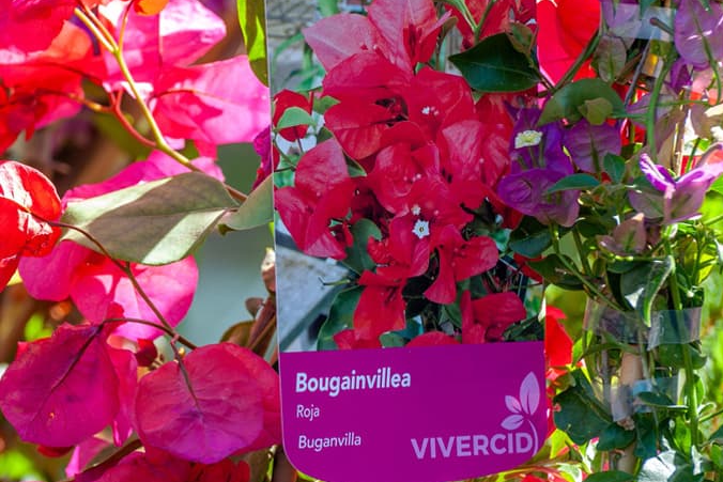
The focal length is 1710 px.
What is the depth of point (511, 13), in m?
0.475
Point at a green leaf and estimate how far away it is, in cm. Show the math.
Location: (151, 218)
Opposite edges: (65, 235), (236, 203)
Apparent size = sqrt((236 - 65)**2 + (235 - 203)**2) = 174 px
Actual size ~ 5.0 cm
Distance from the camera = focal length * actual size / apparent size = 1710 * 5.0 / 174 = 49.1 cm
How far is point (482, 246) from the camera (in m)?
0.465
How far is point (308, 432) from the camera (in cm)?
45.8
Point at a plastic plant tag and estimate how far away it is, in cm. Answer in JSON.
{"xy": [402, 208], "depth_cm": 46.1}
